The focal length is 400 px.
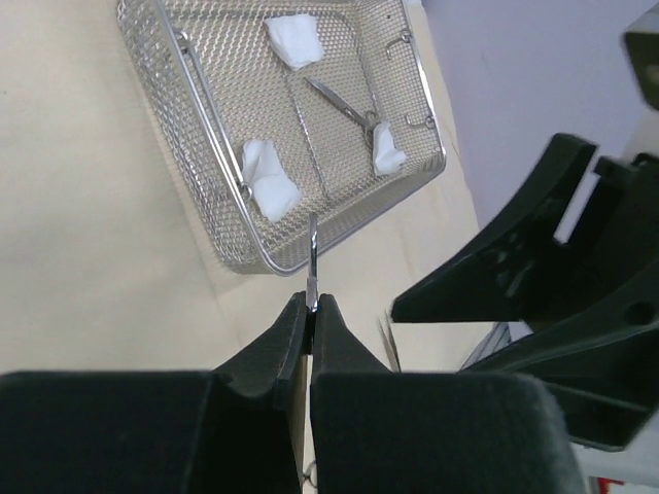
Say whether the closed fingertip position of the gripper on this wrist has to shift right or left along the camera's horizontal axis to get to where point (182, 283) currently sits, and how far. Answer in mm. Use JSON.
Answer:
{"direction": "left", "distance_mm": 114}

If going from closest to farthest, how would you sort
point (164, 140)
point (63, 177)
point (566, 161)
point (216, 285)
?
1. point (566, 161)
2. point (63, 177)
3. point (164, 140)
4. point (216, 285)

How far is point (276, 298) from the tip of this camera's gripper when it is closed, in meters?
0.25

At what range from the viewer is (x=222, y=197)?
300mm

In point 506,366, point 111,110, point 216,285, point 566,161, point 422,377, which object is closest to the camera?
point 422,377

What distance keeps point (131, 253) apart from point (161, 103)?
11.6 centimetres

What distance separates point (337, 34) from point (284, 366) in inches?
19.93

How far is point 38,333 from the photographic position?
250 mm

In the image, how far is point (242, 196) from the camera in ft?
0.96

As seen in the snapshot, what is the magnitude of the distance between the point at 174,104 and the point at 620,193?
0.28m

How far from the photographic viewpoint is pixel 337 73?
49.0cm

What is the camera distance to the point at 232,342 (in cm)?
35.4

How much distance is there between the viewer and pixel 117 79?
0.30m

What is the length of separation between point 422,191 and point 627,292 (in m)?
0.50

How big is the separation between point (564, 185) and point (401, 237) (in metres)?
0.39

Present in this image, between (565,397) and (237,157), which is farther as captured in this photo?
(237,157)

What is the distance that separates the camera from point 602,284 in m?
0.18

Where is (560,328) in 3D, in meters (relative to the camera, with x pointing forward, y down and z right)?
(0.145, 0.028, 0.083)

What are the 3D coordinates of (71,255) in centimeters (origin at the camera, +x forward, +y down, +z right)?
(26.6, 0.2, -17.4)

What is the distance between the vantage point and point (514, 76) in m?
0.67

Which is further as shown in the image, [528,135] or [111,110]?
[528,135]

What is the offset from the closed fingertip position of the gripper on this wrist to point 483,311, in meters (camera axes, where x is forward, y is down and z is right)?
(0.064, 0.013, 0.087)

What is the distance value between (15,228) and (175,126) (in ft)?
0.41

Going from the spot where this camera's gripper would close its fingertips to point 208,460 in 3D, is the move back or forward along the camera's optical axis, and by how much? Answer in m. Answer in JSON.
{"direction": "back", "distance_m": 0.108}

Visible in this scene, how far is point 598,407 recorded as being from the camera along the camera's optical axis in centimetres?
16.2

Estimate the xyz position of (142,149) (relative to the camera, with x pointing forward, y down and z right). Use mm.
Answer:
(307, -78, -146)

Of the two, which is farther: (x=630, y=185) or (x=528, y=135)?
(x=528, y=135)
